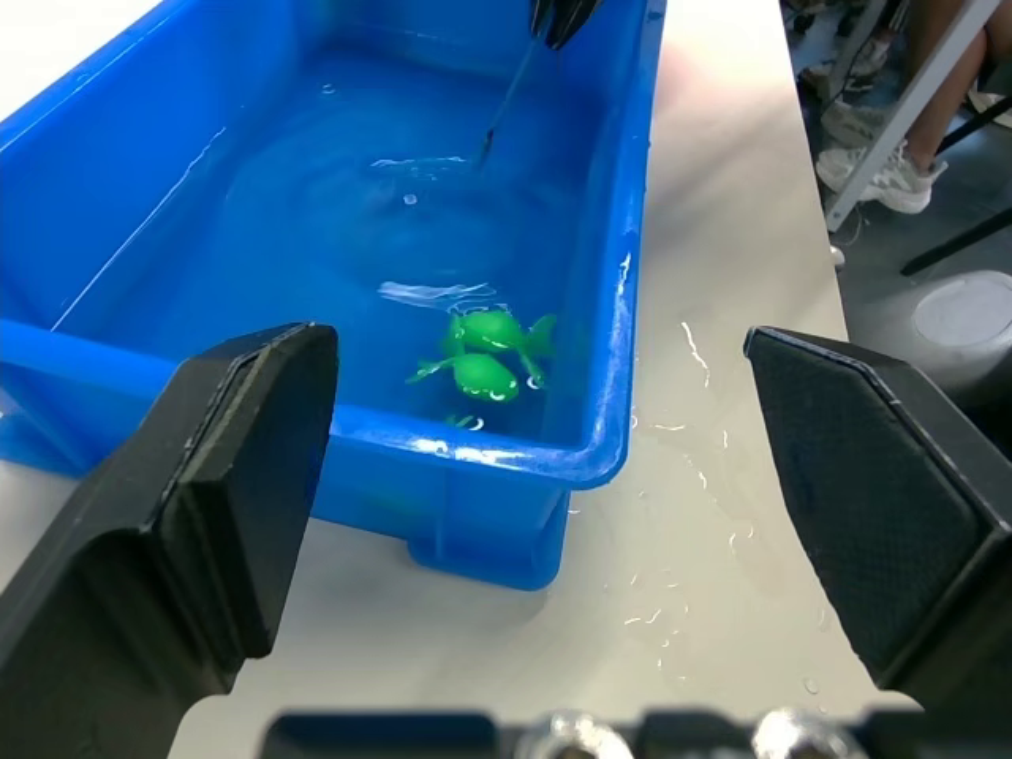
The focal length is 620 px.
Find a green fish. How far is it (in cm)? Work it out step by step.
Location: (483, 331)
Opposite edges: (452, 317), (551, 353)
Size in the image = sqrt((551 - 452)^2 + (353 - 317)^2) = 105 px
Physical size: about 3.5 cm
Distance = focal length * physical size / size in the image = 620 * 3.5 / 105 = 20.7 cm
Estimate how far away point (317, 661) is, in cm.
15.2
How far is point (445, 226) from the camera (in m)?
0.245
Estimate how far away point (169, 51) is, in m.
0.211
